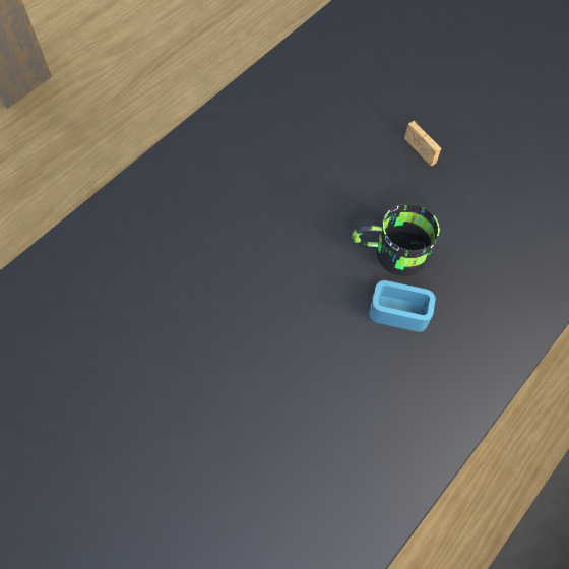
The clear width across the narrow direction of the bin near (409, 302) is 34 mm.
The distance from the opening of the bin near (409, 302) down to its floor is 32 mm.
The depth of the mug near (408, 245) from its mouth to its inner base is 72 mm.
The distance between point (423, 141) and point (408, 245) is 182 mm.
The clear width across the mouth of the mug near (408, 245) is 77 mm.
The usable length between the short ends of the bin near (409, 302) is 70 mm.
